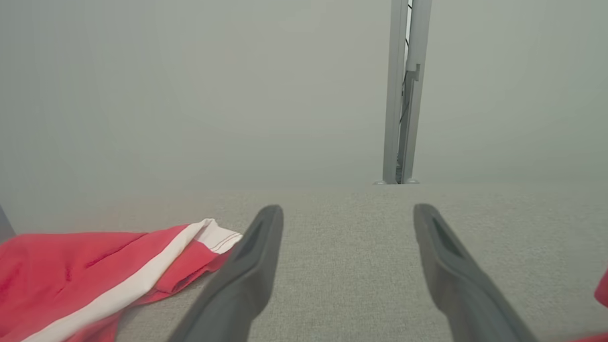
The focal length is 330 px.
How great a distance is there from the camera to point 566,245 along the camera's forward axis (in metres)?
0.286

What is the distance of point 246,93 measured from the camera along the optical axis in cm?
69.4

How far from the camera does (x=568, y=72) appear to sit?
60.3 centimetres

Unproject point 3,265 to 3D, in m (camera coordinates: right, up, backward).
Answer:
(-0.241, -0.076, -0.286)

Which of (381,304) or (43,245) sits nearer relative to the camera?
(381,304)

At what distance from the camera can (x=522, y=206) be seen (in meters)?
0.363

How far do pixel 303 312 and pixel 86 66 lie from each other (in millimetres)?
697

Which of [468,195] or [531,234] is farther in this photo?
[468,195]

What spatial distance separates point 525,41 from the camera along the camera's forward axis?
596 millimetres

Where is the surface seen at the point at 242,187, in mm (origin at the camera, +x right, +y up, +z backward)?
(-135, -38, -777)

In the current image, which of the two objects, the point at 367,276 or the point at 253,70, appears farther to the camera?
the point at 253,70

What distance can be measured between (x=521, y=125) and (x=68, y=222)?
2.631 feet

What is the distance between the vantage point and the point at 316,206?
0.401 m

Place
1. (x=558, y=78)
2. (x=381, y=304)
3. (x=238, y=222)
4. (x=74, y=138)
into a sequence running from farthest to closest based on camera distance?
(x=74, y=138)
(x=558, y=78)
(x=238, y=222)
(x=381, y=304)

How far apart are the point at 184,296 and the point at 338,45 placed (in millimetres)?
524

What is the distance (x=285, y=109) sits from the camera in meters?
0.698

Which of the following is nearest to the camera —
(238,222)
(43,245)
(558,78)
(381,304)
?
(381,304)

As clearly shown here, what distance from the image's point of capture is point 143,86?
2.336 ft

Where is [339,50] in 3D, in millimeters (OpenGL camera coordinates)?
(70, 231, -642)

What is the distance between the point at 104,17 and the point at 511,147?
0.856 metres

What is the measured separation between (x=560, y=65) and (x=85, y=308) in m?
0.819

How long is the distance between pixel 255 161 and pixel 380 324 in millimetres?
563

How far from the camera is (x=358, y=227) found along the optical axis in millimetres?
345
